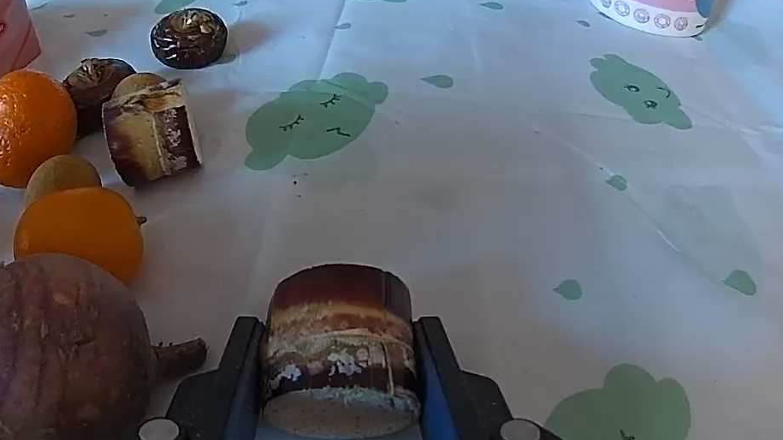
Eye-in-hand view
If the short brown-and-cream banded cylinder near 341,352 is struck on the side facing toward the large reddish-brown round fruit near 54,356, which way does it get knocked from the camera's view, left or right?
right

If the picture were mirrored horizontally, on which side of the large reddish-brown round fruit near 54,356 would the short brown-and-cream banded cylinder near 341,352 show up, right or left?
left

